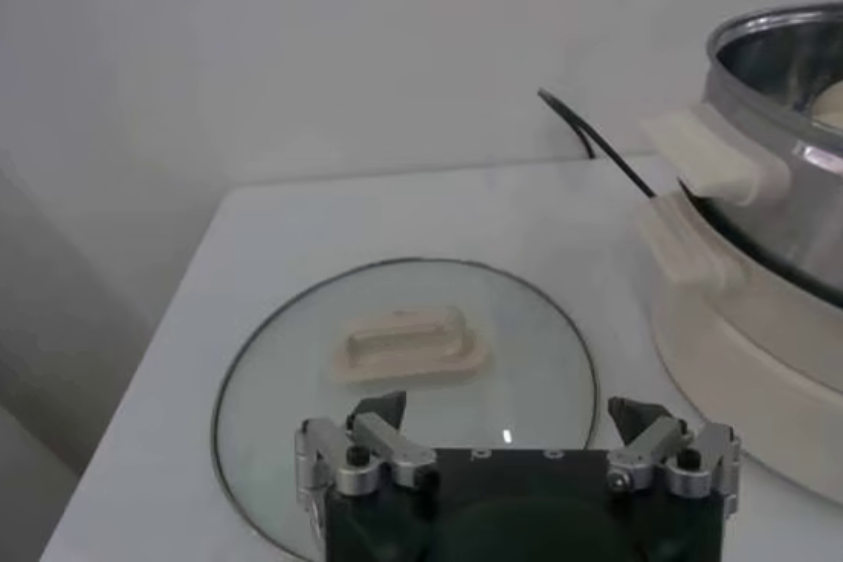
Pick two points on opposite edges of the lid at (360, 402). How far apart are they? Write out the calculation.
Real size ≈ 27.8 cm
Endpoints: (215, 462), (567, 317)
Size in the image = √((567 - 215)² + (462 - 317)²) = 381 px
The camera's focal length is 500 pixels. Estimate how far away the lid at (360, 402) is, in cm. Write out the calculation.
Depth = focal length × real size / size in the image = 500 × 27.8 / 381 = 36.5 cm
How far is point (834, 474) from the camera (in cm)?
27.8
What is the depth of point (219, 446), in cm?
33.6
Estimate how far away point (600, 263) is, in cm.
48.0
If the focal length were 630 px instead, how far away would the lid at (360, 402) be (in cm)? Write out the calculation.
Depth = focal length × real size / size in the image = 630 × 27.8 / 381 = 46.0 cm
